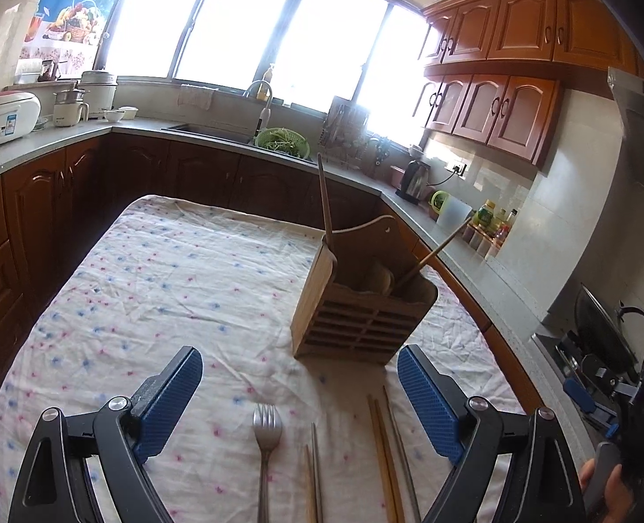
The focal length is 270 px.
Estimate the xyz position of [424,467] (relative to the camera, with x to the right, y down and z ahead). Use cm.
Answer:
(12.9, 23.9, 23.7)

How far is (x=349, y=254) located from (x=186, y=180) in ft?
3.744

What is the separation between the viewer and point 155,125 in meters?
1.117

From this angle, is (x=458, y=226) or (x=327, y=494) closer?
(x=327, y=494)

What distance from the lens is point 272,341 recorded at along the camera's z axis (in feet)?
1.085

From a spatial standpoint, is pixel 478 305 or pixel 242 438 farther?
pixel 478 305

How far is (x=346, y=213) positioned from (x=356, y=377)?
1139 mm

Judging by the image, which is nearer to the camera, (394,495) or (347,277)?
(394,495)

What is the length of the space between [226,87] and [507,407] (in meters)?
2.117

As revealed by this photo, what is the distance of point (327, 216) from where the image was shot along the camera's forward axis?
0.968ft

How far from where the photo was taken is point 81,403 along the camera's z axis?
5.96 inches

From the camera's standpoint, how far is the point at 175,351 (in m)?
0.258

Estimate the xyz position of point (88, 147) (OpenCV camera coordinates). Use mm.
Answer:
(-1018, -535, 798)

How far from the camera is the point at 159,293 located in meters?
0.319

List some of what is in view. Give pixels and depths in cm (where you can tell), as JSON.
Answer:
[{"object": "metal fork", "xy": [266, 430], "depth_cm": 21.5}, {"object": "kettle", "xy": [414, 181], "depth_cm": 141.3}, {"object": "grey counter", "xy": [465, 258]}, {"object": "wooden utensil holder", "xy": [361, 320], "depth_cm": 31.0}, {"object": "stove", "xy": [552, 349]}, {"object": "green colander", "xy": [283, 141], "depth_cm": 141.8}]

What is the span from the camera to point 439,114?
1.398 m

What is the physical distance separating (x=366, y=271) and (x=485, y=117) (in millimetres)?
1245

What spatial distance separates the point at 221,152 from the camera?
112.8cm
